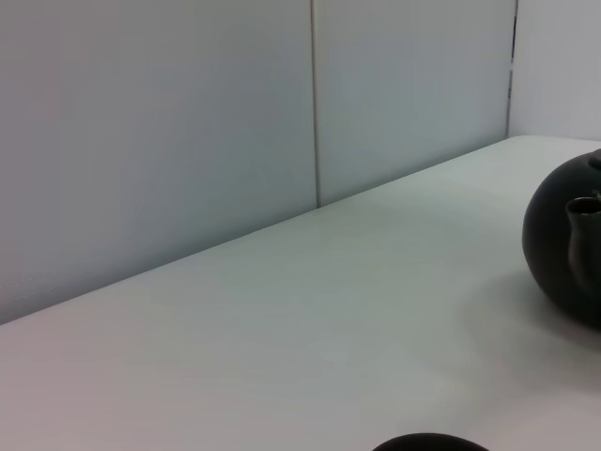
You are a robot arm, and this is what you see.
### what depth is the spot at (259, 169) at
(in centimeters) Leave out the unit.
50.0

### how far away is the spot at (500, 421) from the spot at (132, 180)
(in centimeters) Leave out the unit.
29.0

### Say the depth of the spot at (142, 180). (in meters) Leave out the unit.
0.422

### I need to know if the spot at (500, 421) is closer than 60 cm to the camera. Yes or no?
Yes.

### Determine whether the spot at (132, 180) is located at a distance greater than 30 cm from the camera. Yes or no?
Yes.

